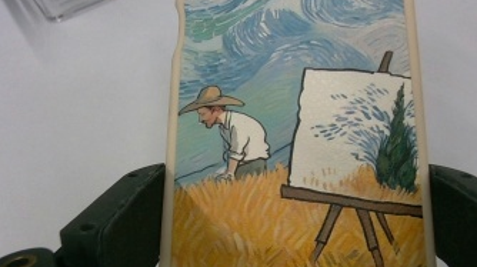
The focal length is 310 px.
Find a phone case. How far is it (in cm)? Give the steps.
Position in the image: (286, 204)
Opposite edges: (167, 161), (427, 161)
Size in the image = 427 − 167 = 260 px
True size ≈ 6.9 cm
Depth = focal length × true size / size in the image = 310 × 6.9 / 260 = 8.2 cm
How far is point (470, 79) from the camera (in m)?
0.187
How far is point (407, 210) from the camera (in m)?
0.078
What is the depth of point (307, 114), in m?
0.083
